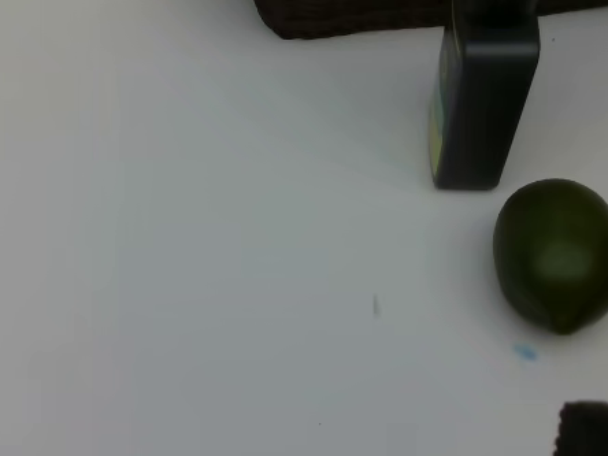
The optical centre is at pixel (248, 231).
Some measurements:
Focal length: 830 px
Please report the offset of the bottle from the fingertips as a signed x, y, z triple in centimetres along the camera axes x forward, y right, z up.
(24.5, 10.3, 10.5)
